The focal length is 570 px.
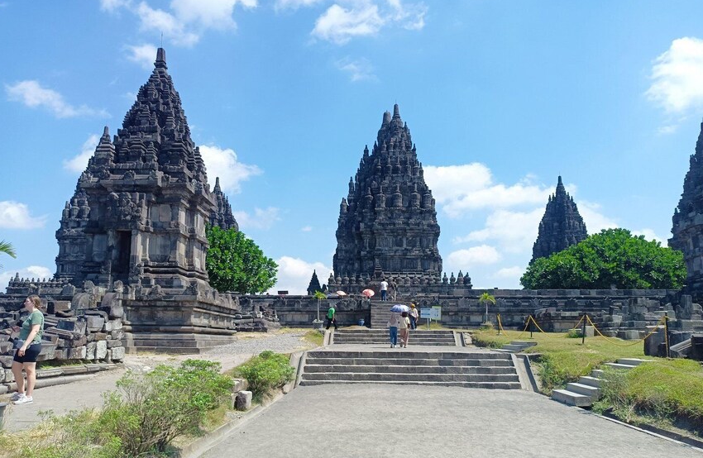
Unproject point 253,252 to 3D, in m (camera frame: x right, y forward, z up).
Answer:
(-9.47, 54.63, -2.28)

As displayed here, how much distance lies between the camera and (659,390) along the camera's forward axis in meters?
9.62

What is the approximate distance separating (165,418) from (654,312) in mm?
25259

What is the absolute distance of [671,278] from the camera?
165 feet

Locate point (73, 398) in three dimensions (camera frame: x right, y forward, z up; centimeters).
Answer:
(-493, 1002, -301)

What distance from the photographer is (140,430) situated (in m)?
6.35

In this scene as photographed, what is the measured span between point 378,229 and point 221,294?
3495cm

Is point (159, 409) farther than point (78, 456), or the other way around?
point (159, 409)

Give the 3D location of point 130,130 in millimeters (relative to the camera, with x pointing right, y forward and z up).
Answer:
(-11148, 28496, 4979)

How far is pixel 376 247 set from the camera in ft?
193

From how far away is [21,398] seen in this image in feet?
29.9

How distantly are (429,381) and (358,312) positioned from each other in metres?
18.4

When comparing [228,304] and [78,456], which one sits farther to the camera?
[228,304]

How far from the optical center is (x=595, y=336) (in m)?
21.9

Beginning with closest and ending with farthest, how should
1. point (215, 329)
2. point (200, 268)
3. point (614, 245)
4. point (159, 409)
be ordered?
point (159, 409)
point (215, 329)
point (200, 268)
point (614, 245)

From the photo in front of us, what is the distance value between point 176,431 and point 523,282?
6215 centimetres

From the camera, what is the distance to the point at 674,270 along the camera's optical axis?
5107cm

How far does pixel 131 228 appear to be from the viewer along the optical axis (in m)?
25.5

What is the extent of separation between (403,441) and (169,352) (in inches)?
557

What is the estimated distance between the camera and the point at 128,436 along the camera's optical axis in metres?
6.27

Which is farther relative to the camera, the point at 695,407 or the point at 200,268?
the point at 200,268

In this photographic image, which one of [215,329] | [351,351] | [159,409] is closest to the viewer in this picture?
[159,409]

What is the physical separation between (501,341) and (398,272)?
36.6 metres
